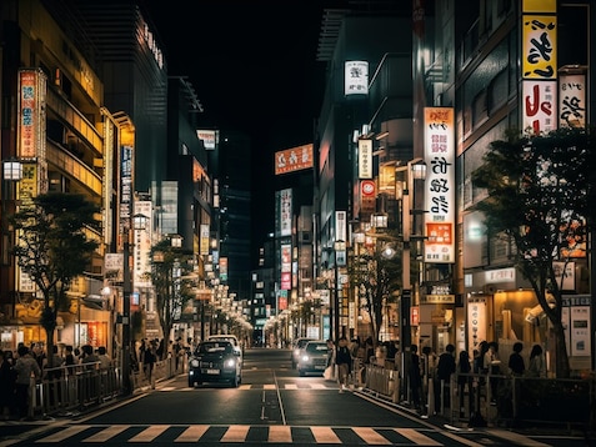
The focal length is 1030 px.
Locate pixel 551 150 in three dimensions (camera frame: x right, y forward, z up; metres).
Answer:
(6.07, 24.78, 1.75)

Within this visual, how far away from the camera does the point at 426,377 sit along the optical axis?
30882 millimetres

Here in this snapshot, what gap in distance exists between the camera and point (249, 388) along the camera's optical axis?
41.0m

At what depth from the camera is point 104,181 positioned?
6587 centimetres

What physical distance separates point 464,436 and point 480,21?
24073 mm

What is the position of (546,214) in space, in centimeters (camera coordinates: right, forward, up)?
(598, 2491, 23)

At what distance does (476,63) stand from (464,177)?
4880 mm

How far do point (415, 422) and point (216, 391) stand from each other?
15.2 meters

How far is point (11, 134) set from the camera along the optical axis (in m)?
42.2

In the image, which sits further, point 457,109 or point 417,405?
point 457,109

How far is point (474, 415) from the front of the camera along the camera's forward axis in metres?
23.6

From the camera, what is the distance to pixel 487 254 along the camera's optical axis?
3918 cm

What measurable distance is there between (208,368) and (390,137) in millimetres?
31032

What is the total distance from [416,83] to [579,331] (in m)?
26.6

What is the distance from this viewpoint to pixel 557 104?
30.7 meters

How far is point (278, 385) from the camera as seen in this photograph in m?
44.3

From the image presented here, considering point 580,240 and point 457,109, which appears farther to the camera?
point 457,109

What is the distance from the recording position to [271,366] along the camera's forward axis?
7260cm

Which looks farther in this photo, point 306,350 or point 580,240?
point 306,350

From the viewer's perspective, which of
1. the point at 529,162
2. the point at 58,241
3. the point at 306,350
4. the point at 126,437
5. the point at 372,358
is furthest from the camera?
the point at 306,350

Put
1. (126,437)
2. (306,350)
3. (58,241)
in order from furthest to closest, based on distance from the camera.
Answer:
(306,350)
(58,241)
(126,437)

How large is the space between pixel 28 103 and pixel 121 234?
2846 centimetres

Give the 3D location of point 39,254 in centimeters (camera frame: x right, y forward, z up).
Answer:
(-891, 3521, -106)
